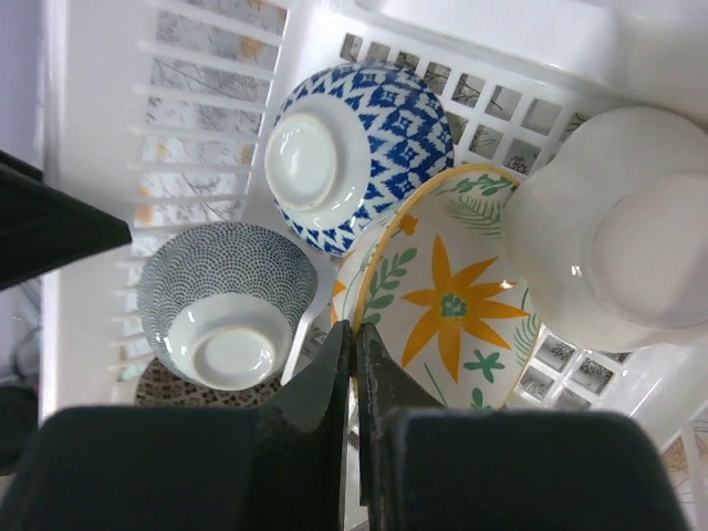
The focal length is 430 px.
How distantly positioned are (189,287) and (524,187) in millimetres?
178

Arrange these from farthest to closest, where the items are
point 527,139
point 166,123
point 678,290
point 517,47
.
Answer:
1. point 166,123
2. point 527,139
3. point 517,47
4. point 678,290

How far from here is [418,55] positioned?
0.234 meters

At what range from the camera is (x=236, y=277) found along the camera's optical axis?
9.40 inches

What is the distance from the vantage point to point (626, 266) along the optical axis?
14.9 centimetres

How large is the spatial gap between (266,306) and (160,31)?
148 millimetres

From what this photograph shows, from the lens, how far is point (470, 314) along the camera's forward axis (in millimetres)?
210

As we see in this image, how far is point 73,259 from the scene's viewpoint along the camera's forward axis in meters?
0.214

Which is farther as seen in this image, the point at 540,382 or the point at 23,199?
the point at 540,382

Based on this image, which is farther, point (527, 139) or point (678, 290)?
point (527, 139)

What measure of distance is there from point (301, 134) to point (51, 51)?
113mm

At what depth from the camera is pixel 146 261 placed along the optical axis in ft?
0.868

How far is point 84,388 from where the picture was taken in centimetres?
27.9

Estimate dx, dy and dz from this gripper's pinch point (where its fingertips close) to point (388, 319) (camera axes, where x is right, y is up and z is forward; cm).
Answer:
(1.4, -0.2, 3.4)

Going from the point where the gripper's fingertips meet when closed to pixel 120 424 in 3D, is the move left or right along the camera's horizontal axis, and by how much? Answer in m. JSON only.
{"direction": "left", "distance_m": 0.018}

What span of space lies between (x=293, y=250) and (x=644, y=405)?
206 mm

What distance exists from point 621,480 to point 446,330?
177 millimetres

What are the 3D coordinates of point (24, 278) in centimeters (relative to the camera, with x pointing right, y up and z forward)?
(-15.4, -0.3, 19.8)

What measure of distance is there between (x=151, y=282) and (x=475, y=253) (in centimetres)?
18.3

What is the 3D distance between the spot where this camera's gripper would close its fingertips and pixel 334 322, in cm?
0.8

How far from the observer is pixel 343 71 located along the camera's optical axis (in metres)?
0.223

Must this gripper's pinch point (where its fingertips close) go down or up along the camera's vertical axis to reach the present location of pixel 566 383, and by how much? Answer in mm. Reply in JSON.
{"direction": "down", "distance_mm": 41}

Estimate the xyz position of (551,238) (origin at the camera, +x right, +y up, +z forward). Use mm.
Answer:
(75, 13, 166)

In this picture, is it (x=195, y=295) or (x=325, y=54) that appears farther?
(x=325, y=54)

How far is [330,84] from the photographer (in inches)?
8.66

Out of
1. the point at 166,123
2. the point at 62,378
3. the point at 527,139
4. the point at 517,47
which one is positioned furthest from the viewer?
the point at 62,378

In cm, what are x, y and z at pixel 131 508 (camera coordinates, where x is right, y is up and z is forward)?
(-1.6, -1.6, 2.9)
